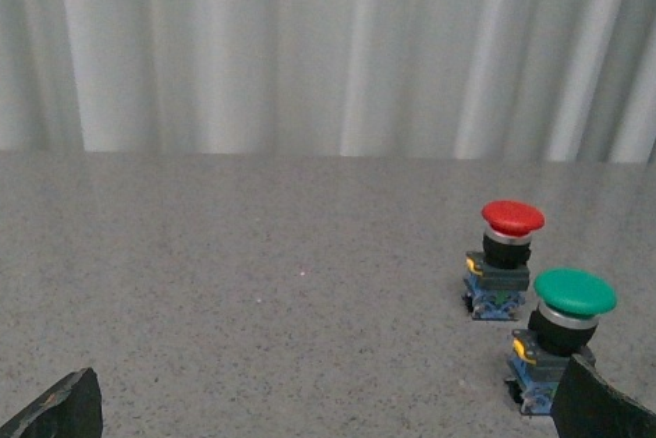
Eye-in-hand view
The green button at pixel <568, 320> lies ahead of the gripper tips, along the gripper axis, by 147 mm.
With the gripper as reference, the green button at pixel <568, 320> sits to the right.
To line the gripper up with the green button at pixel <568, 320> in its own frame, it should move 141 mm to the right and 92 mm down.
